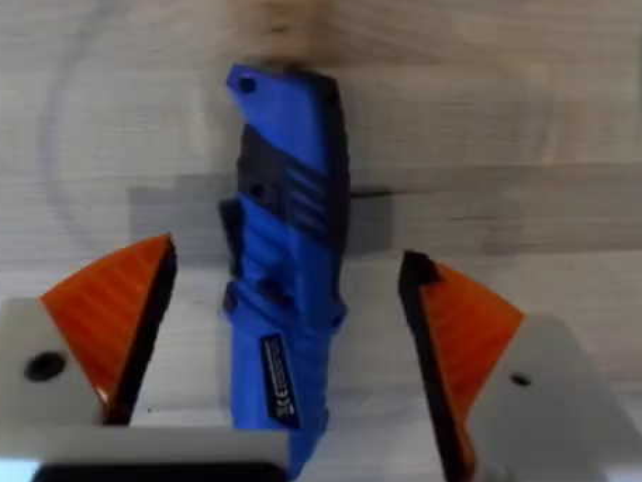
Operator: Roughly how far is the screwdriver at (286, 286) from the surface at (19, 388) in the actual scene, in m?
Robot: My estimate is 0.108 m.
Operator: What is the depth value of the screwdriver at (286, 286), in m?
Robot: Maybe 0.216 m.
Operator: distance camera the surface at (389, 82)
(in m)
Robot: 0.229 m or so.
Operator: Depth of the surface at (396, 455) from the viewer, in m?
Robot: It's about 0.311 m away.
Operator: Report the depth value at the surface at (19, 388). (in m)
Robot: Around 0.134 m.
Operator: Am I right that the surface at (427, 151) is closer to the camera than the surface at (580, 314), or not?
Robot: yes
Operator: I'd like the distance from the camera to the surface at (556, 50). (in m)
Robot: I'd say 0.233 m.
